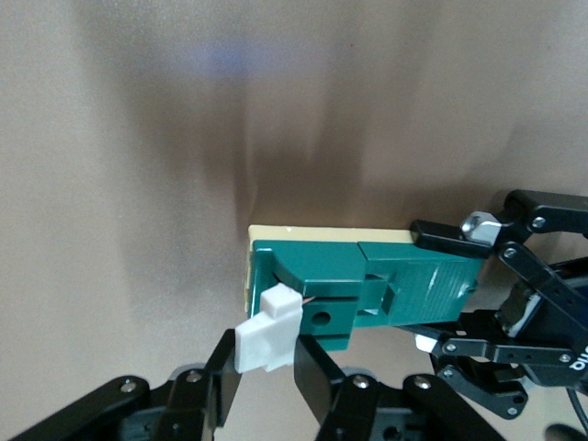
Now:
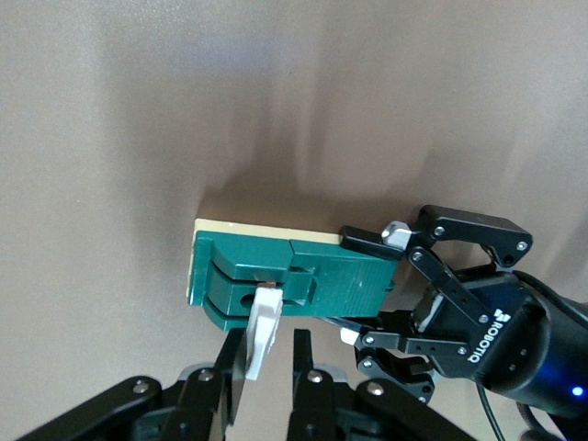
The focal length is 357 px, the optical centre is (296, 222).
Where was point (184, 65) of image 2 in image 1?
[226, 48]
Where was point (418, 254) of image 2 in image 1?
[511, 251]
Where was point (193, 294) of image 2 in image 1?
[253, 309]
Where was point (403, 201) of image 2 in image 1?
[483, 187]
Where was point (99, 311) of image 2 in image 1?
[152, 330]
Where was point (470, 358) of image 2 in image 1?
[573, 365]
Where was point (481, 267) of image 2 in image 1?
[585, 259]
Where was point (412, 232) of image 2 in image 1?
[502, 225]
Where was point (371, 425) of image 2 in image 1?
on the gripper
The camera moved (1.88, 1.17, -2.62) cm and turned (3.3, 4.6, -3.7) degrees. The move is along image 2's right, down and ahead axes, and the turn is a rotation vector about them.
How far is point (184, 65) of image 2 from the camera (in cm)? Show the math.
Match in image 1: (226, 48)
Lens distortion: small
Without the rotation = (226, 48) rotated by (-3.3, -4.6, 3.7) degrees = (209, 65)
Shift in x = 209 - 184 = 25 px
Pixels from centre = 209 - 296 = -87 px
Depth = (focal length * move right - pixels from centre * move ahead) / shift = (357 * 1.88 - (-87) * (-2.62)) / 25 = (671.16 - 227.94) / 25 = 443.22 / 25 = 17.7 cm
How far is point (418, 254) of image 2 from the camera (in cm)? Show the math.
Match in image 1: (511, 251)
Lens distortion: small
Without the rotation = (511, 251) rotated by (-3.3, -4.6, 3.7) degrees = (472, 283)
Shift in x = 472 - 418 = 54 px
Pixels from centre = 472 - 296 = 176 px
Depth = (focal length * move right - pixels from centre * move ahead) / shift = (357 * 1.88 - 176 * (-2.62)) / 54 = (671.16 - (-461.12)) / 54 = 1132.28 / 54 = 21.0 cm
